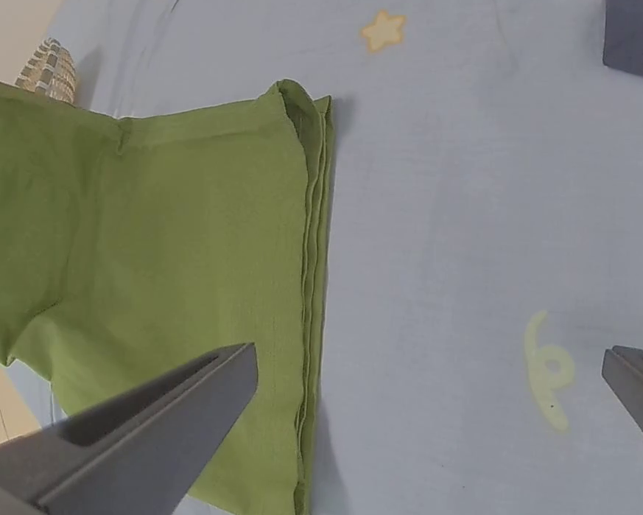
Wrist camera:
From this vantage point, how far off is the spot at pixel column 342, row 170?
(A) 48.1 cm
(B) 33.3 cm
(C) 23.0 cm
C
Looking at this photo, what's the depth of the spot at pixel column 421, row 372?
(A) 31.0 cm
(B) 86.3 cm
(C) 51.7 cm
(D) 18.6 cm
D
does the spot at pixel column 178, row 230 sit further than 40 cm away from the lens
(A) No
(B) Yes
A
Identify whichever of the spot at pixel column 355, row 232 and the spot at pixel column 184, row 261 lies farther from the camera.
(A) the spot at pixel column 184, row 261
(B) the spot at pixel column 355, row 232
A
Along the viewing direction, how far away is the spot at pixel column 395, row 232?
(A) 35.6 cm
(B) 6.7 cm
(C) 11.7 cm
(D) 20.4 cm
D
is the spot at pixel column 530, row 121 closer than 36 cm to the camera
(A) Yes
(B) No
A
